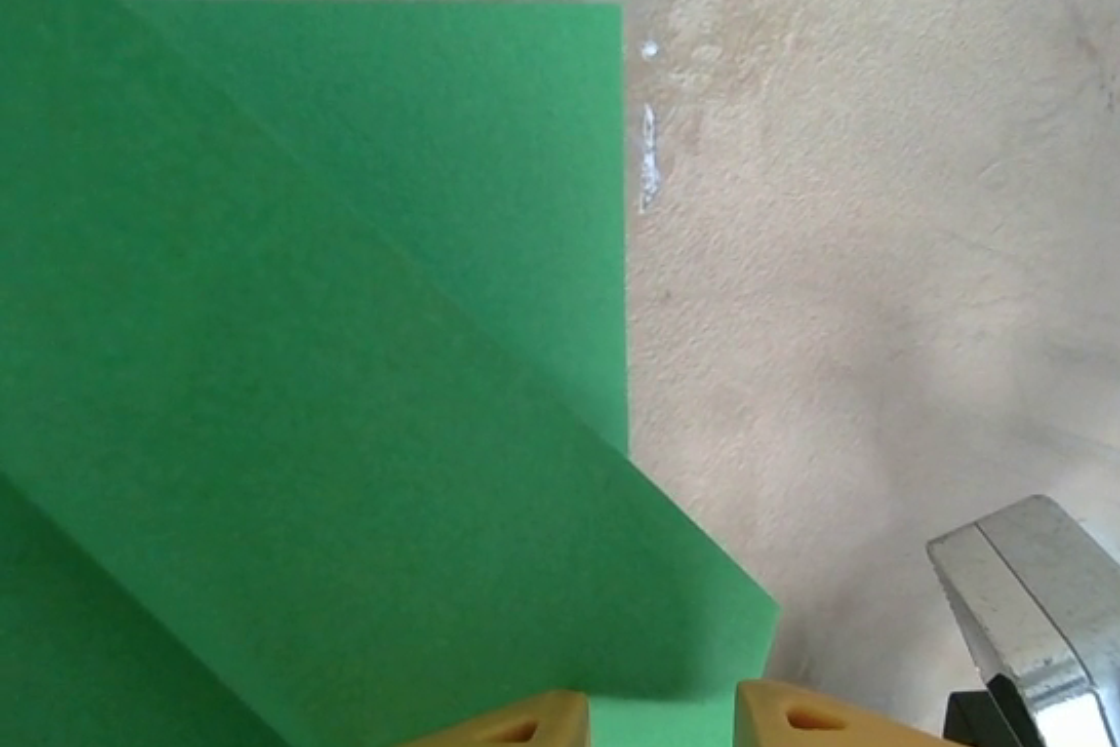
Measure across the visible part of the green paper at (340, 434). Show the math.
Real size: about 4.1 cm
Opposite edges: (162, 622), (459, 310)
Size in the image = sqrt((459 - 162)^2 + (622 - 310)^2) = 431 px
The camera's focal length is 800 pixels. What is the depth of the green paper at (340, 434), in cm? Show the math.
Depth = focal length * real size / size in the image = 800 * 4.1 / 431 = 7.6 cm
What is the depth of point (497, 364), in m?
0.085
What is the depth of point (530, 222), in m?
0.092
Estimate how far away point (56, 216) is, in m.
0.061
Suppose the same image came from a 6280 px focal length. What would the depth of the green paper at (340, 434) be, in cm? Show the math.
Depth = focal length * real size / size in the image = 6280 * 4.1 / 431 = 59.7 cm
